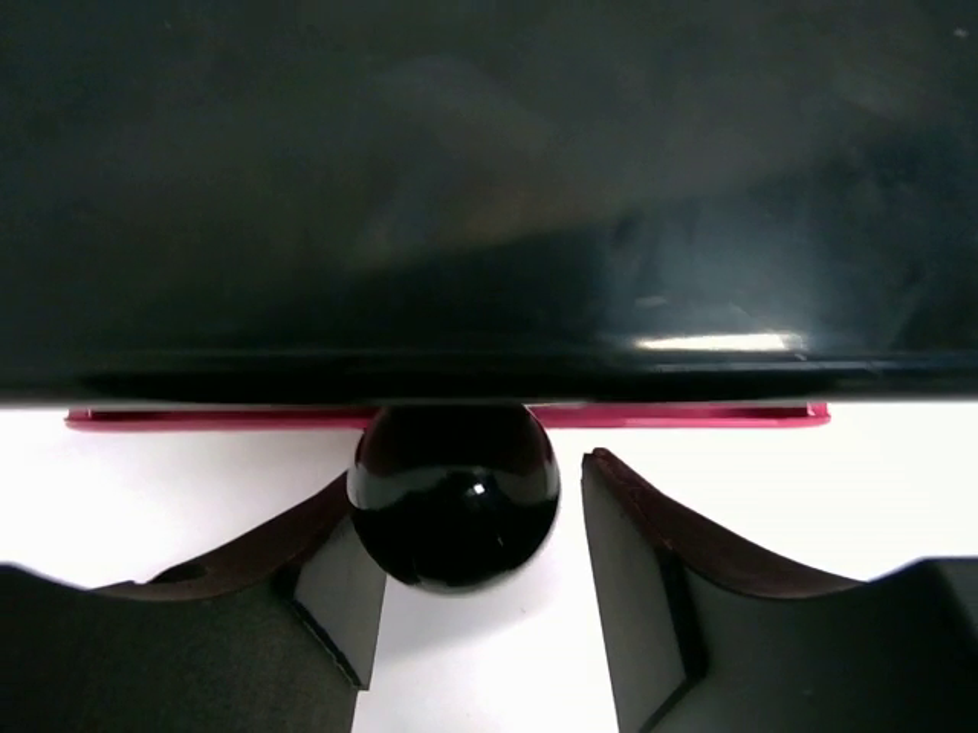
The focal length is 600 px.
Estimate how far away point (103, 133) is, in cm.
5.5
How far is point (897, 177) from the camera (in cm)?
6.1
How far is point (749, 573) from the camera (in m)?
0.074
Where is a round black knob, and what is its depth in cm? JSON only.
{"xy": [453, 487], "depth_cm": 7.8}
